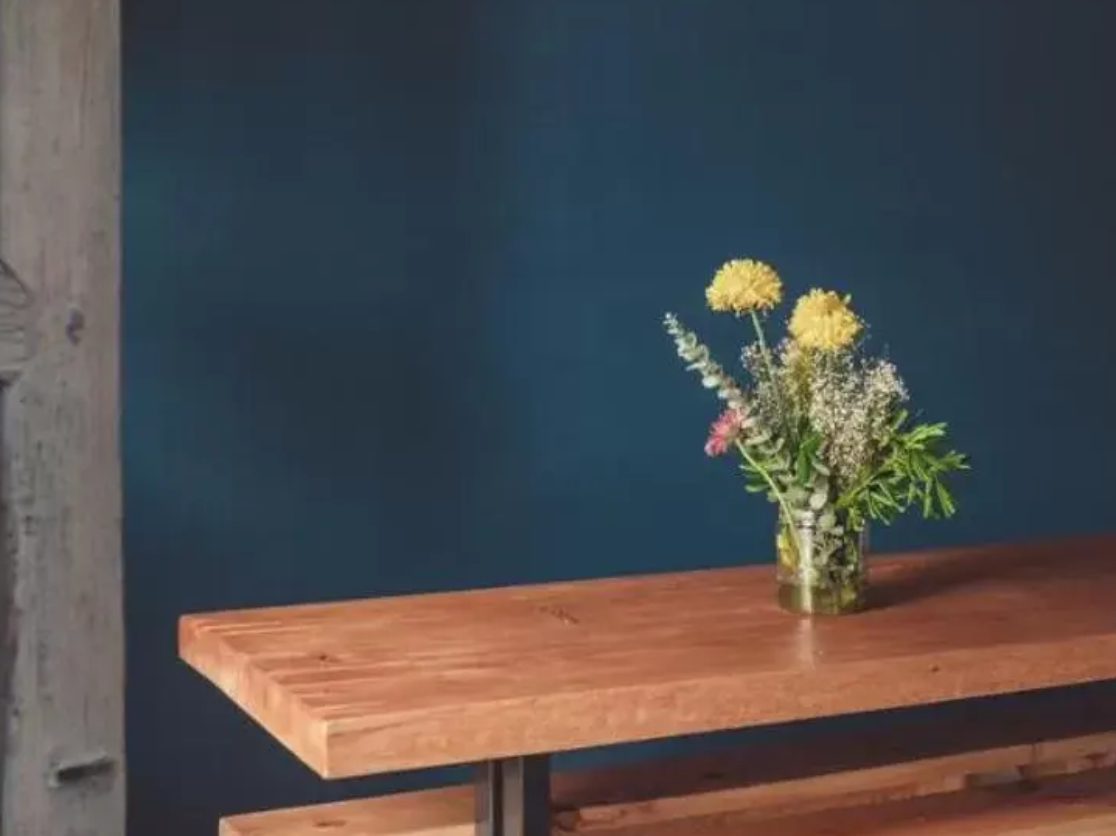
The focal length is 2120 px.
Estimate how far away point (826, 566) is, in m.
3.373
